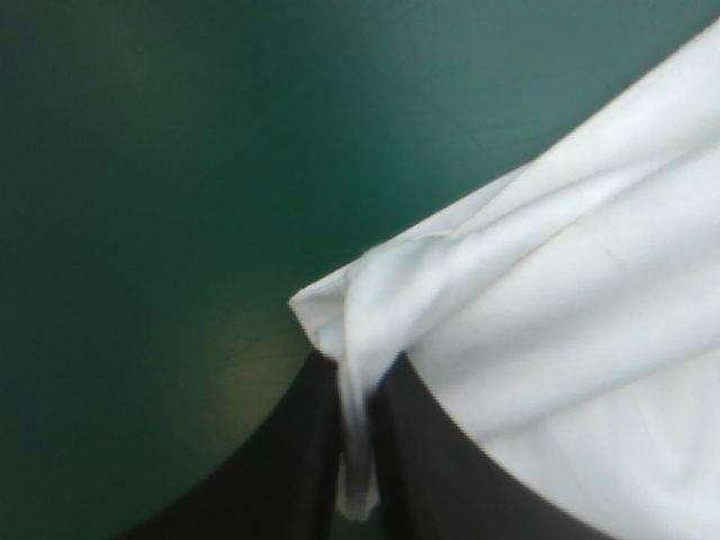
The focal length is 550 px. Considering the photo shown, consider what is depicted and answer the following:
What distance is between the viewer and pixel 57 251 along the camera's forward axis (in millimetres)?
173

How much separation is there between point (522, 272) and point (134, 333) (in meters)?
0.114

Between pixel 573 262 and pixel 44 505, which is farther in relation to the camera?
pixel 44 505

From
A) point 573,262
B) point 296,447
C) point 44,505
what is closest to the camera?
point 296,447

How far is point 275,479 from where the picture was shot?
0.071 metres

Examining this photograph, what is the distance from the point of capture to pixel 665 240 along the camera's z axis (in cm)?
12.6

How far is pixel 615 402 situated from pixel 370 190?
0.265 feet

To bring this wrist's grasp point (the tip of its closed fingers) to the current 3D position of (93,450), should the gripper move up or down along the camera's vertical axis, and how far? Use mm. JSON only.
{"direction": "down", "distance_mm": 33}

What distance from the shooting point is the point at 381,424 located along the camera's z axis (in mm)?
95

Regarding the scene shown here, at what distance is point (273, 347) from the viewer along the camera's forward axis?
0.161m

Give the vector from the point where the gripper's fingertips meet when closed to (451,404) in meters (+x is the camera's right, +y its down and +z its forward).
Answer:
(0.022, 0.008, 0.015)

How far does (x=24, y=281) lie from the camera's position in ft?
0.576

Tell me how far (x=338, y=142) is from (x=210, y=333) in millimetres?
67

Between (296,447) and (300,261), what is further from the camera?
(300,261)

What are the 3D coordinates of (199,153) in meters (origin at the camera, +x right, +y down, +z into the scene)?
(-0.046, -0.026, 0.164)

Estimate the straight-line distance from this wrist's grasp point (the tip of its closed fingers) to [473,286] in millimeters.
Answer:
36

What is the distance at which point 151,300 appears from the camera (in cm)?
16.8

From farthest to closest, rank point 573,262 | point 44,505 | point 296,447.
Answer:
point 44,505
point 573,262
point 296,447

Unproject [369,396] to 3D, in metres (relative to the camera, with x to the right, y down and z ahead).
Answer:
(0.003, 0.030, 0.107)

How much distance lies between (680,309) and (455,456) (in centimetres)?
7.9

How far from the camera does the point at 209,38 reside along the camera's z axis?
0.163m

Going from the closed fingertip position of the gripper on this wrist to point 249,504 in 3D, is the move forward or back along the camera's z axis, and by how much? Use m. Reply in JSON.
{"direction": "back", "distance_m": 0.055}

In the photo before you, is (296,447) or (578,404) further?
(578,404)

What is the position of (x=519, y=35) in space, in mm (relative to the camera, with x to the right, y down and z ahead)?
(43, -54, 147)

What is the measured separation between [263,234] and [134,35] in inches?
2.81

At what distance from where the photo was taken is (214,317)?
164 mm

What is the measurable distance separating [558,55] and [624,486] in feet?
0.351
